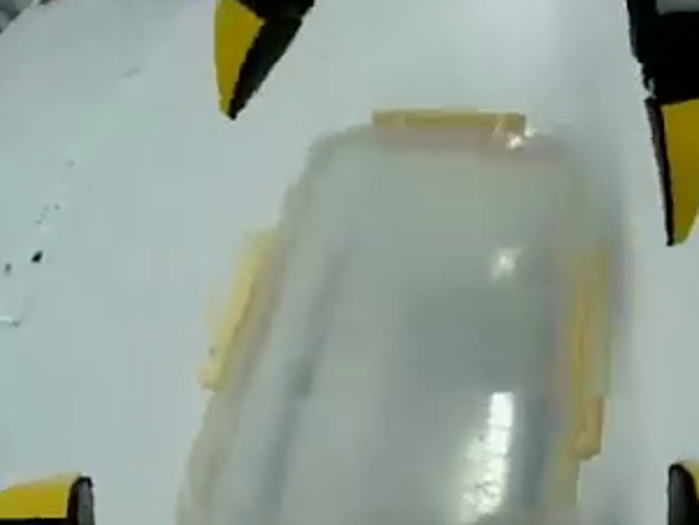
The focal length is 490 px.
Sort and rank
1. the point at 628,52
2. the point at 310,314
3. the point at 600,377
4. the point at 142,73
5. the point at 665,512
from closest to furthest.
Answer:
the point at 665,512, the point at 600,377, the point at 310,314, the point at 628,52, the point at 142,73

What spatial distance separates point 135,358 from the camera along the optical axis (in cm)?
24.4

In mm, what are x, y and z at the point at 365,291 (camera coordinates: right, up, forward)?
(8, -14, 235)

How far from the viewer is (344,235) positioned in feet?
0.84

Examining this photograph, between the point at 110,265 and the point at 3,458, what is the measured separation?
0.470 feet

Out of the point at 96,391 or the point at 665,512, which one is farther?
the point at 96,391

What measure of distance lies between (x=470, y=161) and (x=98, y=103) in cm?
34.6

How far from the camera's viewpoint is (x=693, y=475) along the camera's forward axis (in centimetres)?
8.1

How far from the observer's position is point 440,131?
28.0 cm

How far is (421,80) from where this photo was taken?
310 millimetres

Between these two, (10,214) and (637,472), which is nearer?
(637,472)

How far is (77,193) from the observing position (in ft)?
1.09

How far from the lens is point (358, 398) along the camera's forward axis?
0.21m

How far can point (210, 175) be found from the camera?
305 mm

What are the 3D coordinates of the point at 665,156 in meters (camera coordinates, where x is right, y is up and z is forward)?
(0.088, 0.029, 0.115)

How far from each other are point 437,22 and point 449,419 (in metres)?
0.29

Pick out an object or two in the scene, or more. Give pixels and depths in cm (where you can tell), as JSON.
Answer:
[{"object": "white table", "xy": [112, 296], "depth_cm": 27.1}, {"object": "clear plastic food container", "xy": [402, 389]}]

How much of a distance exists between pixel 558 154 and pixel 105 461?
29.4cm
